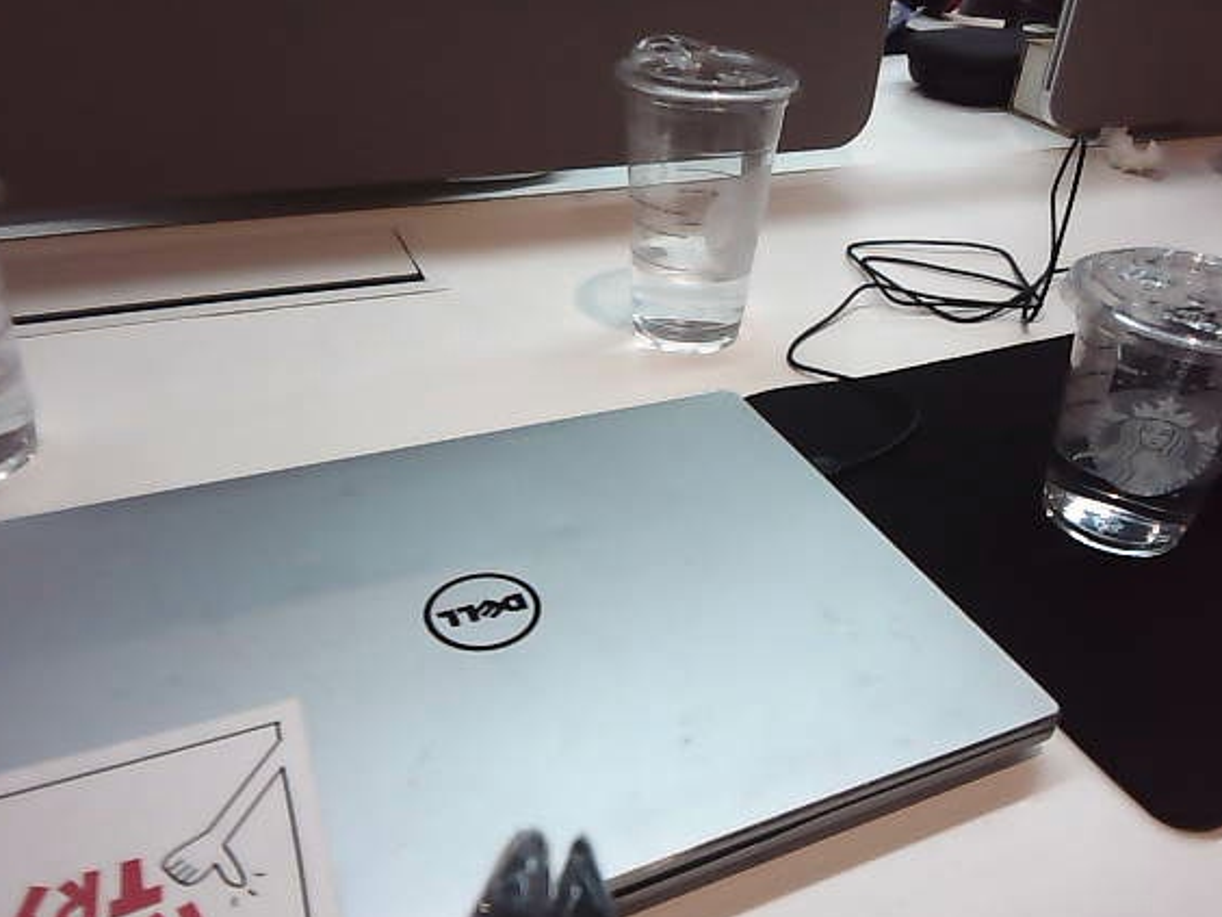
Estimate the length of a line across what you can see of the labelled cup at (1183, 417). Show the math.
True size ≈ 12.4 cm
Edge pixels: (1170, 548), (1201, 255)
Size in the image = √((1201 - 1170)² + (548 - 255)²) = 295 px
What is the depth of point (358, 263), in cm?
64.7
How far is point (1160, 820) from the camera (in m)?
0.31
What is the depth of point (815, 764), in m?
0.30
